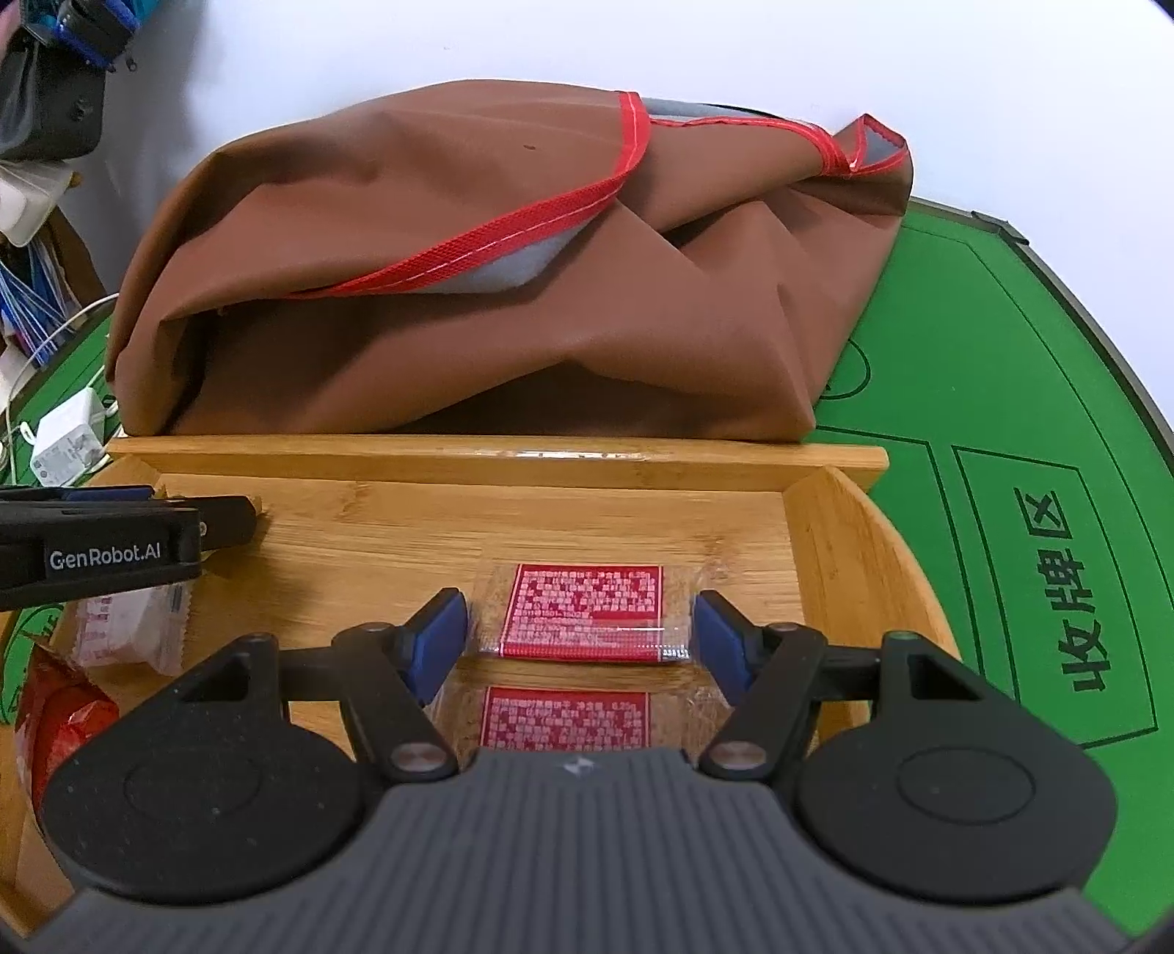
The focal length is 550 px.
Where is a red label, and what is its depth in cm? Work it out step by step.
Position in the image: (588, 610)
Opposite edges: (507, 612), (661, 614)
Span in the image = sqrt((661 - 507)**2 + (614 - 612)**2) = 154 px
Real span ~ 4.7 cm
Depth = focal length * real span / span in the image = 550 * 4.7 / 154 = 16.8 cm
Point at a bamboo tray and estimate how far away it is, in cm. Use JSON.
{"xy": [514, 459], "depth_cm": 19.7}
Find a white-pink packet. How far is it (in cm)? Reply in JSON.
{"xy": [133, 632], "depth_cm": 14.5}
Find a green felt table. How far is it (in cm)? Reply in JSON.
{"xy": [1028, 412], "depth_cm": 24.4}
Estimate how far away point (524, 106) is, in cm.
22.2
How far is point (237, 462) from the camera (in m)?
0.211
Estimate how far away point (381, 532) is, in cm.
19.5
